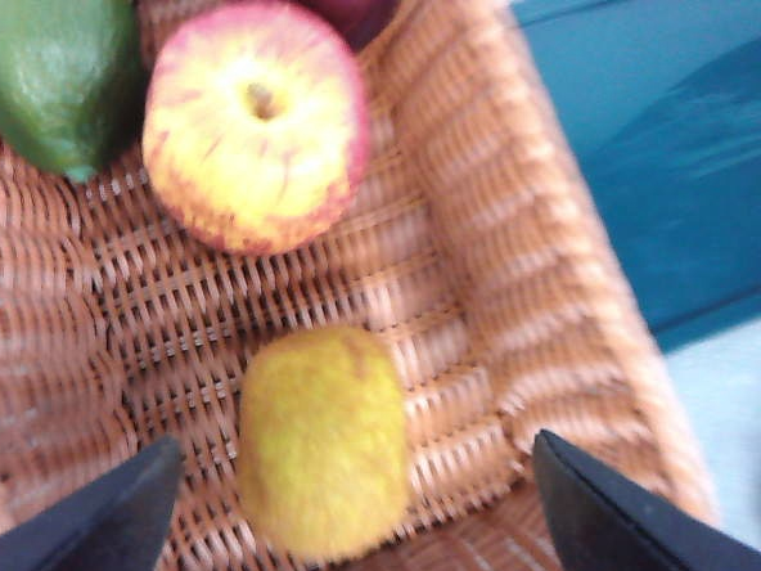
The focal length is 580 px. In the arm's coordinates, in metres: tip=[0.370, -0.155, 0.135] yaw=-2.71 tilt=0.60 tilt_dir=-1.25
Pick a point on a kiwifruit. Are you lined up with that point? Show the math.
Kiwifruit: at (322, 436)
Going straight down, the gripper lands at: (352, 450)
Gap right in the picture: about -0.008 m
Gap up in the picture: about 0.004 m
Picture right, in the arm's axes = (cos(yaw), sin(yaw)) = (cos(-2.71), sin(-2.71)) = (-0.908, -0.418)
Picture up, in the arm's axes = (-sin(yaw), cos(yaw)) = (0.418, -0.908)
Move = gap right * picture right + gap up * picture up = -0.008 * (-0.908, -0.418) + 0.004 * (0.418, -0.908) = (0.009, 0.000) m
New position = tip + move = (0.370, -0.155) + (0.009, 0.000) = (0.379, -0.155) m
Distance to move = sqrt(0.009^2 + 0.000^2) = 0.009 m
Lined up (within 0.02 m)? 0.009 < 0.02, so yes
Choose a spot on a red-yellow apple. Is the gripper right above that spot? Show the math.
Red-yellow apple: at (257, 121)
Going straight down, the gripper lands at: (352, 450)
Gap right in the picture: about -0.027 m
Gap up in the picture: about 0.090 m
Picture right, in the arm's axes = (cos(yaw), sin(yaw)) = (cos(-2.71), sin(-2.71)) = (-0.908, -0.418)
Picture up, in the arm's axes = (-sin(yaw), cos(yaw)) = (0.418, -0.908)
Move = gap right * picture right + gap up * picture up = -0.027 * (-0.908, -0.418) + 0.090 * (0.418, -0.908) = (0.062, -0.070) m
New position = tip + move = (0.370, -0.155) + (0.062, -0.070) = (0.432, -0.225) m
Distance to move = sqrt(0.062^2 + (-0.070)^2) = 0.094 m
Lined up (within 0.02 m)? 0.094 >= 0.02, so no
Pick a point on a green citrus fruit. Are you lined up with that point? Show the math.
Green citrus fruit: at (49, 79)
Going straight down, the gripper lands at: (352, 450)
Gap right in the picture: about -0.092 m
Gap up in the picture: about 0.112 m
Picture right, in the arm's axes = (cos(yaw), sin(yaw)) = (cos(-2.71), sin(-2.71)) = (-0.908, -0.418)
Picture up, in the arm's axes = (-sin(yaw), cos(yaw)) = (0.418, -0.908)
Move = gap right * picture right + gap up * picture up = -0.092 * (-0.908, -0.418) + 0.112 * (0.418, -0.908) = (0.130, -0.063) m
New position = tip + move = (0.370, -0.155) + (0.130, -0.063) = (0.500, -0.218) m
Distance to move = sqrt(0.130^2 + (-0.063)^2) = 0.144 m
Lined up (within 0.02 m)? 0.144 >= 0.02, so no
